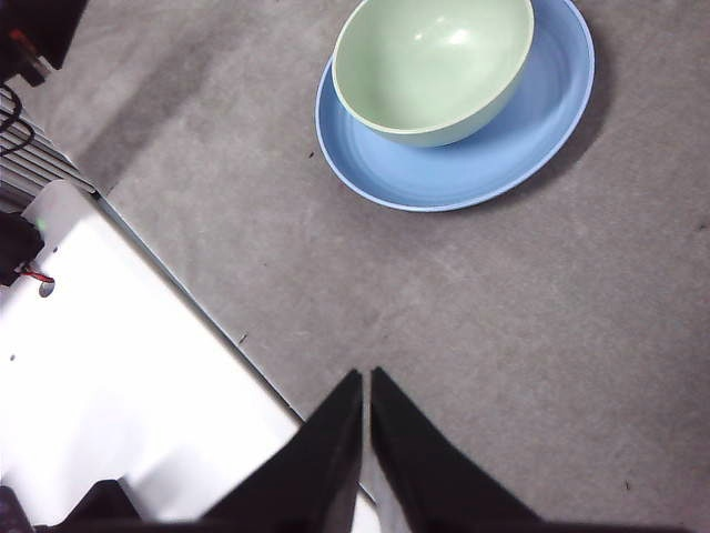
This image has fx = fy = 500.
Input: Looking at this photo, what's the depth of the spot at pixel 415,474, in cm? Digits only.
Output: 7.6
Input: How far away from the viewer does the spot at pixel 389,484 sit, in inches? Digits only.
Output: 3.6
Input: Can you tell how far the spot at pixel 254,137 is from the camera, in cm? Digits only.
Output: 44.3
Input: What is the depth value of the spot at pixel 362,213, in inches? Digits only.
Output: 15.0
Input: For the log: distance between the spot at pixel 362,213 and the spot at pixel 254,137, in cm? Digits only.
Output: 13.5
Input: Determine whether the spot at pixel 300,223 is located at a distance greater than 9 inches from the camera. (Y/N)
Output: Y
